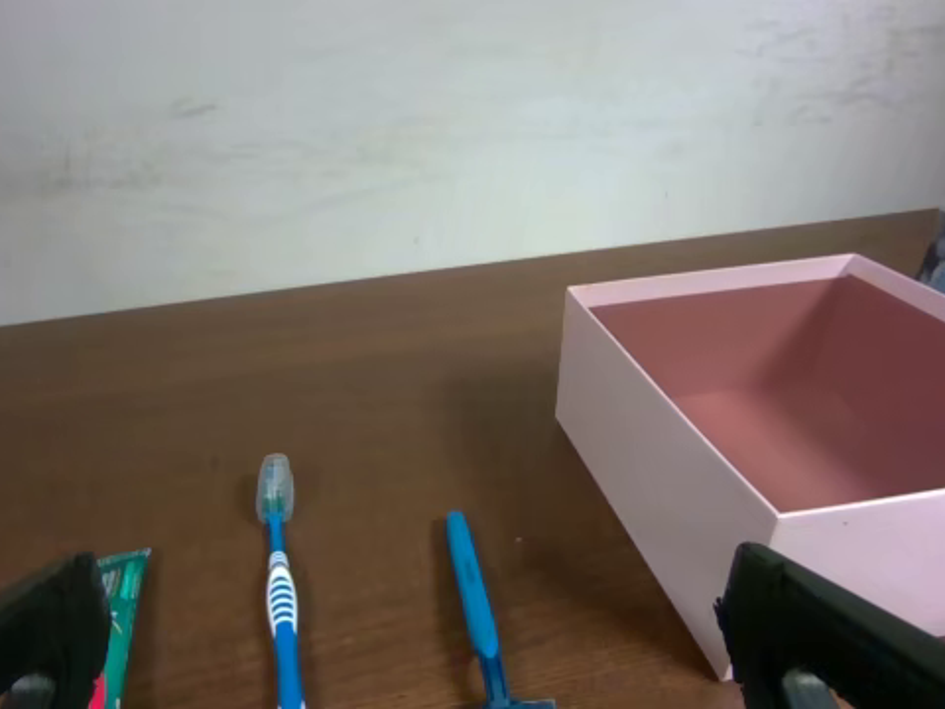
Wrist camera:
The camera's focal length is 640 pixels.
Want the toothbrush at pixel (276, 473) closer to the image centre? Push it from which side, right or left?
Left.
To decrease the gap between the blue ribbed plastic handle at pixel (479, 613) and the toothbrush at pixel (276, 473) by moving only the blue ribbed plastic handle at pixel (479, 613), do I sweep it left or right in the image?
Left.
